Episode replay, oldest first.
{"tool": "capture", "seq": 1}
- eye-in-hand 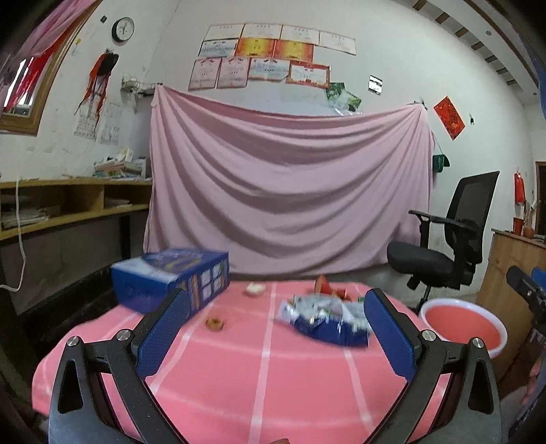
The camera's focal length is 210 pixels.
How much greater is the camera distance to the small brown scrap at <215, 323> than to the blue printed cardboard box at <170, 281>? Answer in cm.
Just about 3.9 centimetres.
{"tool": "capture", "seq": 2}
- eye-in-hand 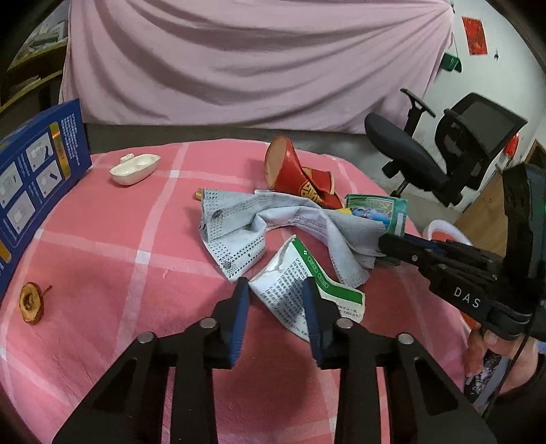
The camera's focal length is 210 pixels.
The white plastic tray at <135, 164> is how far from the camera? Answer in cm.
15.7 centimetres from the camera.
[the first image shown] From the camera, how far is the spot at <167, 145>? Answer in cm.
104.5 centimetres.
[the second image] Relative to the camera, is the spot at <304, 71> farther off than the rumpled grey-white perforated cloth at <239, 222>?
Yep
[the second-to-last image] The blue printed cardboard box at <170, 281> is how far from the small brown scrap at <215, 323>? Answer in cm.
My estimate is 9.3 centimetres.
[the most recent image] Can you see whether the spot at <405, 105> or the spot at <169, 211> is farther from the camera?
That's the spot at <405, 105>.
